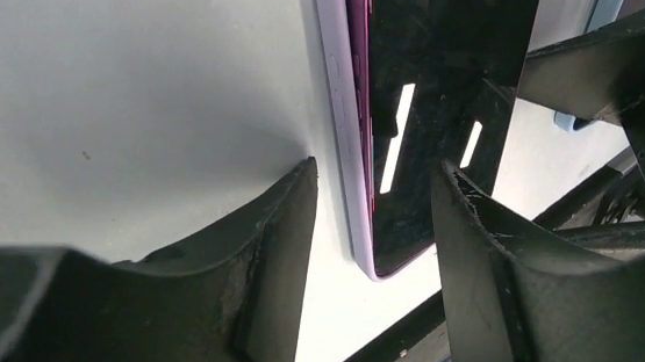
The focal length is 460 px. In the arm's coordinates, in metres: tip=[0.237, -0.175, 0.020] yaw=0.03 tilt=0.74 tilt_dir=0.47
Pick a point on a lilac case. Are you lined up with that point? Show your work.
Lilac case: pixel (336, 65)
Spot straight below the gripper: (370, 168)
Gap right in the image ~ -0.006 m
Gap up in the image ~ 0.037 m
Image right, in the arm's axes = (cos(yaw), sin(yaw)) = (cos(0.03), sin(0.03)) = (1.000, 0.030)
Image up, in the arm's axes = (-sin(yaw), cos(yaw)) = (-0.030, 1.000)
Move = gap right * image right + gap up * image up = -0.006 * (1.000, 0.030) + 0.037 * (-0.030, 1.000) = (-0.007, 0.037) m
Target = tip + move = (0.237, -0.175) + (-0.007, 0.037) = (0.230, -0.138) m
Length of the move = sqrt((-0.007)**2 + 0.037**2) = 0.038 m
Lined up (within 0.02 m)? 0.038 >= 0.02, so no
